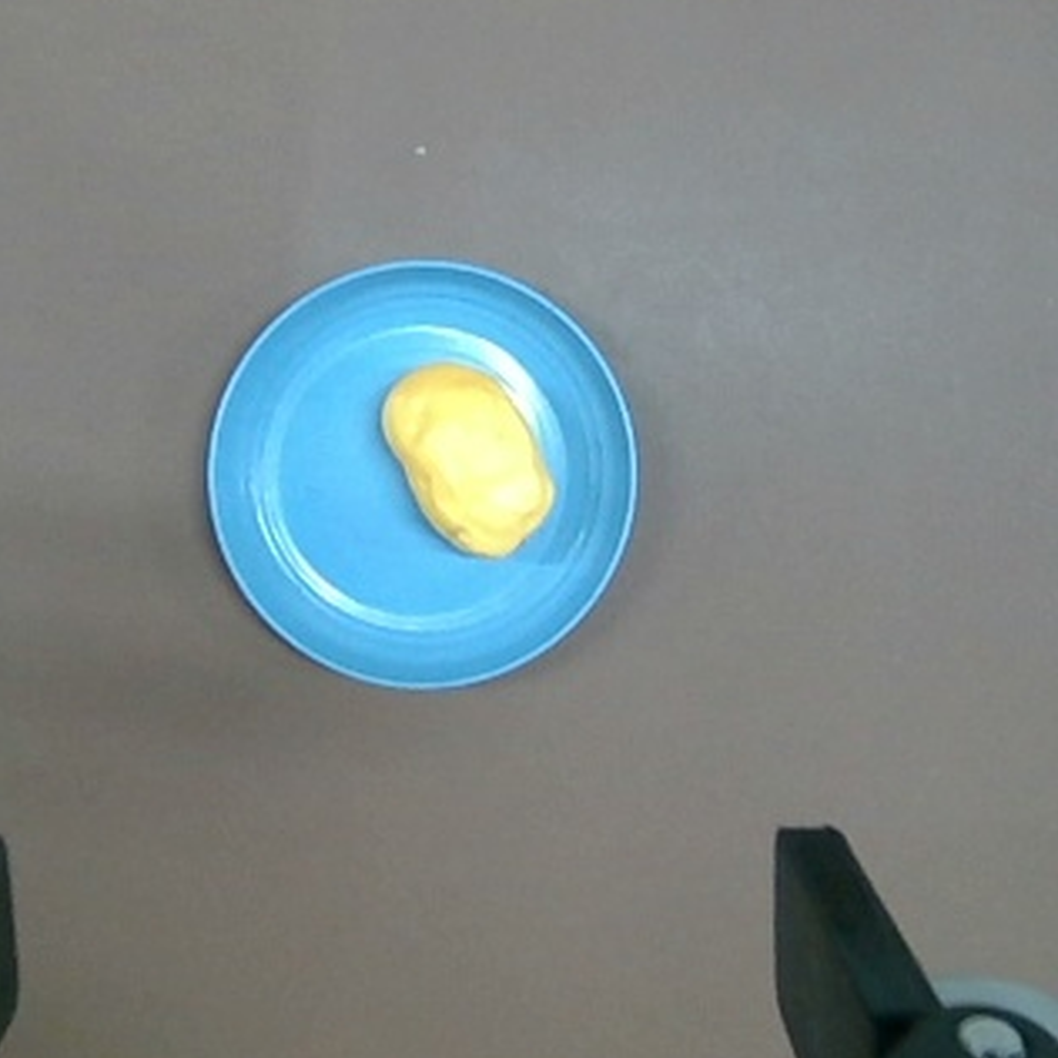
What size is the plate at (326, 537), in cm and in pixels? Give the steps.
Physical size ≈ 19.5 cm
Edges: (421, 262), (421, 688)
Size in the image = 688 − 262 = 426 px
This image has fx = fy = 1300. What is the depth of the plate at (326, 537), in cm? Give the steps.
Distance = focal length × physical size ÷ size in the image = 1300 × 19.5 ÷ 426 = 59.5 cm
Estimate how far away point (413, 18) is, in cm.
61.6
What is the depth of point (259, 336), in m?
0.614
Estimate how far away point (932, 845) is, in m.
0.623
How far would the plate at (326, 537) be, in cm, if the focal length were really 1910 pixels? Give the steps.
Distance = focal length × physical size ÷ size in the image = 1910 × 19.5 ÷ 426 = 87.4 cm
